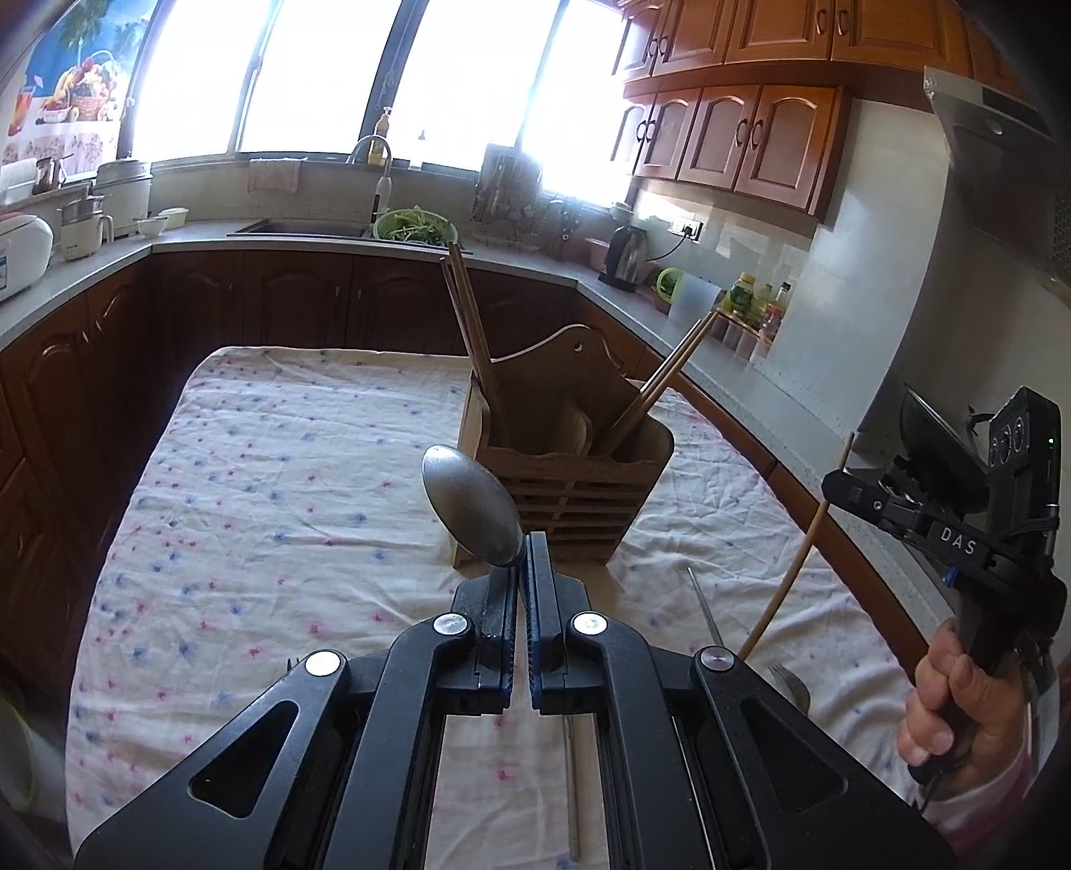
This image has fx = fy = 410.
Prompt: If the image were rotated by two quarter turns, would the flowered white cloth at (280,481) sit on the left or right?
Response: right

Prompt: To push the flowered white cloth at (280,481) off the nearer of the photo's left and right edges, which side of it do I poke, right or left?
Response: right

